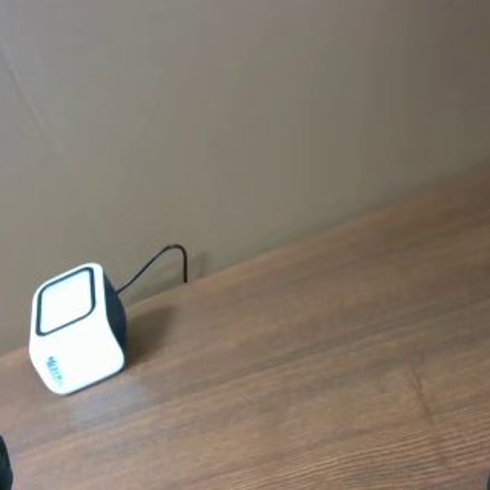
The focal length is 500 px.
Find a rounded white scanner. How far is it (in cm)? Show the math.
Location: (79, 312)
Endpoints: (30, 350), (122, 308)
Size in the image = √((122 − 30)² + (350 − 308)²) = 101 px
Actual size ≈ 10.2 cm
Distance from the camera = focal length × actual size ÷ size in the image = 500 × 10.2 ÷ 101 = 50.5 cm
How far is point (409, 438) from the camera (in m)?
0.308
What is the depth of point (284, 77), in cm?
56.0
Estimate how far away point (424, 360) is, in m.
0.360
